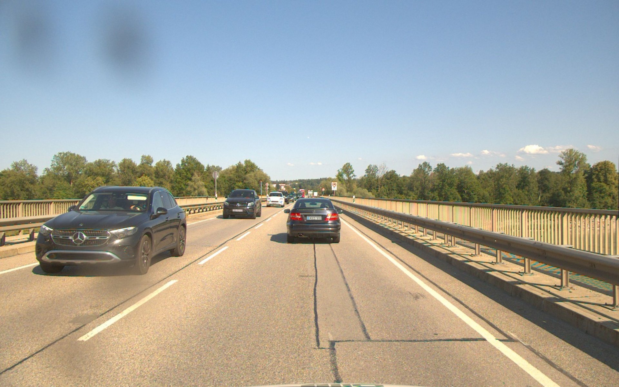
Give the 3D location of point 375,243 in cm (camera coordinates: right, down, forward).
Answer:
(194, 161, 1657)

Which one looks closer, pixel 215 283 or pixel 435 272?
pixel 215 283

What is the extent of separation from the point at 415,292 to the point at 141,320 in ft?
13.3

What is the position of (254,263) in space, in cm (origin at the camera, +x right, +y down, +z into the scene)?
(-135, 155, 1162)

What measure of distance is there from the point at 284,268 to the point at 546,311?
5348 mm

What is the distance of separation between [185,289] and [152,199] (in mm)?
3935

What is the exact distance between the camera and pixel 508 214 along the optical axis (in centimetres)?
1284

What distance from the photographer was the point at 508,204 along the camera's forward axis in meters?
12.8

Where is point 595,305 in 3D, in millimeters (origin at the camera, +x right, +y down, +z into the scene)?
(3507, 1372, 6492)

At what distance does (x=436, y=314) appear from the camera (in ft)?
22.4

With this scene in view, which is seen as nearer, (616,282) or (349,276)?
(616,282)

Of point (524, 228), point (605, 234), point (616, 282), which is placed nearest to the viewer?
point (616, 282)

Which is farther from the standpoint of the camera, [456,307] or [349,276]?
[349,276]

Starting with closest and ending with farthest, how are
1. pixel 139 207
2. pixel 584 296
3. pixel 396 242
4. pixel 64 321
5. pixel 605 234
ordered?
pixel 64 321
pixel 584 296
pixel 605 234
pixel 139 207
pixel 396 242

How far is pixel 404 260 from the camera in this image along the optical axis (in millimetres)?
12476

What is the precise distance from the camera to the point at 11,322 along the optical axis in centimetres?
614

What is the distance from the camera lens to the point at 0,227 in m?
11.9

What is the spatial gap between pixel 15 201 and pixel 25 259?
14.2 feet

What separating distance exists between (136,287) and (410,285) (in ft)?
15.0

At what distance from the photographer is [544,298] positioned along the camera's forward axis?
714 cm

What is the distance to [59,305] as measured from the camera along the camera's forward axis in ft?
23.2

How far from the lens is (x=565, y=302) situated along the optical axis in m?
6.75

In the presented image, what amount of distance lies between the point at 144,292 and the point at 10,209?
9299mm
